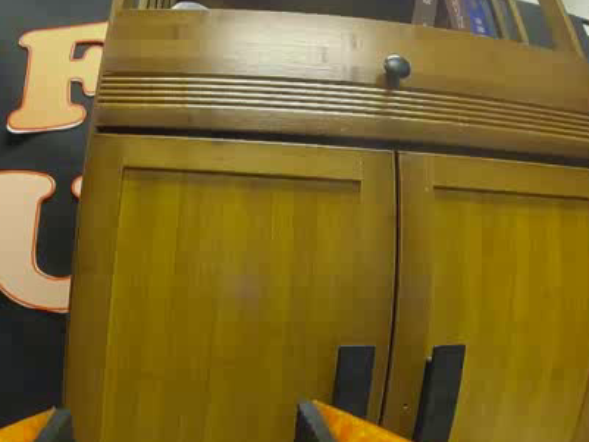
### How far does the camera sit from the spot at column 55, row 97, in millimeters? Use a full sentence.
The range from the camera to the spot at column 55, row 97 is 871 mm.

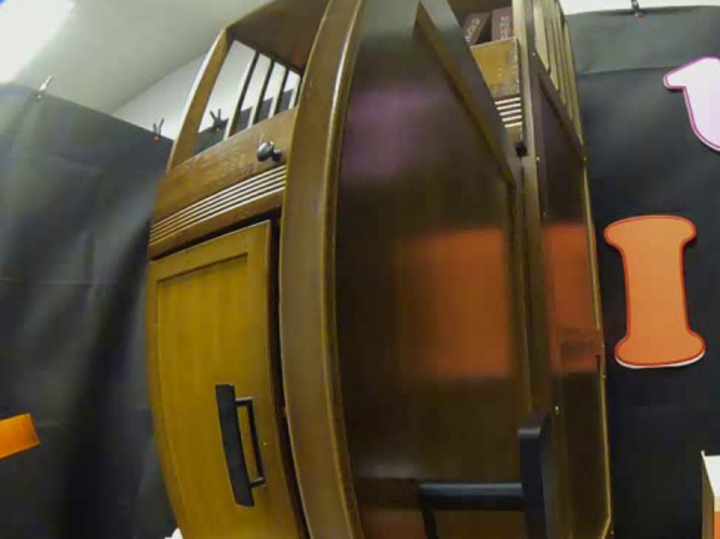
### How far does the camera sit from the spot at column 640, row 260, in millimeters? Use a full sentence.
The range from the camera to the spot at column 640, row 260 is 748 mm.

